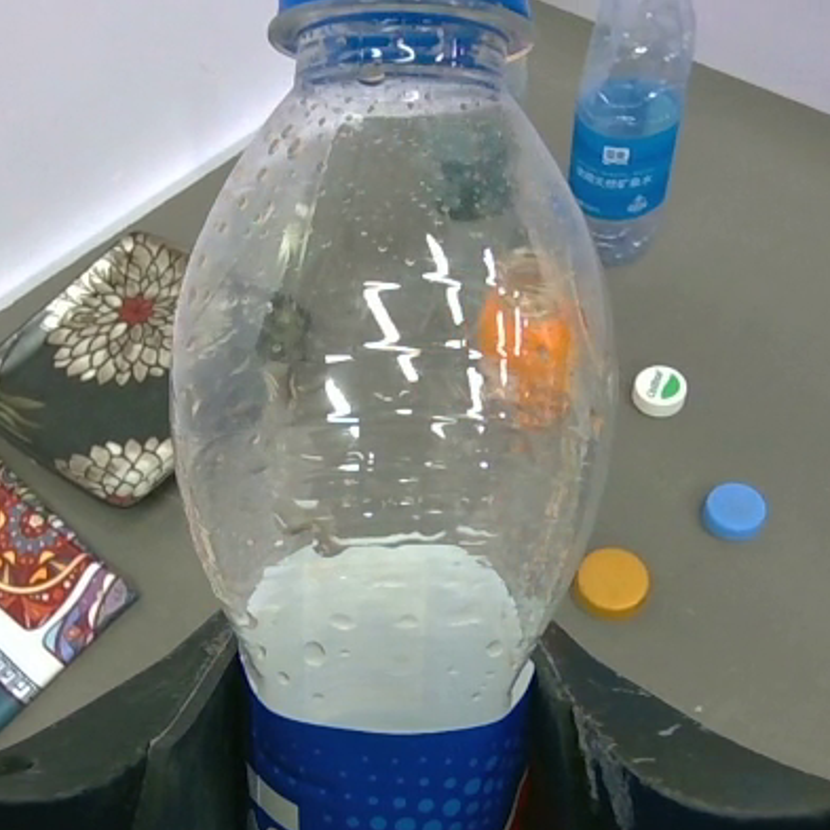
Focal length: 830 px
### check: width of the blue cap at pixel column 736, row 507 < 77 mm? (Y/N)
Y.

### How far does the bottle at pixel column 632, row 89 lie from the point of view of this shot?
~483 mm.

